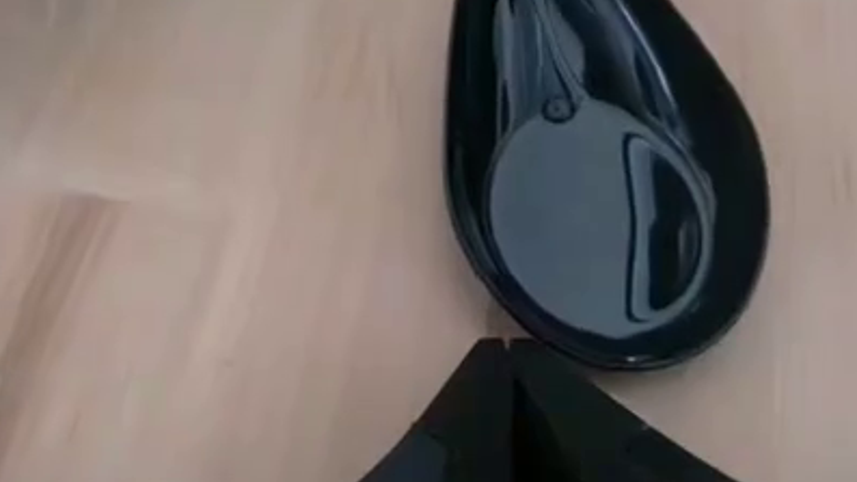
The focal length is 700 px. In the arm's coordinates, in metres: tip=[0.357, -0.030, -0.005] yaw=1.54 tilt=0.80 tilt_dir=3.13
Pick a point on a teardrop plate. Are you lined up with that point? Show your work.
Teardrop plate: pixel (603, 141)
Spot straight below the gripper: (510, 385)
Offset right in the picture ≈ 0.016 m
Offset up in the picture ≈ 0.036 m
Picture right, in the arm's axes = (cos(yaw), sin(yaw)) = (cos(1.54), sin(1.54)) = (0.031, 1.000)
Picture up, in the arm's axes = (-sin(yaw), cos(yaw)) = (-1.000, 0.031)
Move = offset right * picture right + offset up * picture up = 0.016 * (0.031, 1.000) + 0.036 * (-1.000, 0.031) = (-0.036, 0.017) m
Goal = tip + move = (0.357, -0.030) + (-0.036, 0.017) = (0.321, -0.013) m
Length of the move = sqrt((-0.036)^2 + 0.017^2) = 0.040 m
Lined up (within 0.02 m)? 0.040 >= 0.02, so no
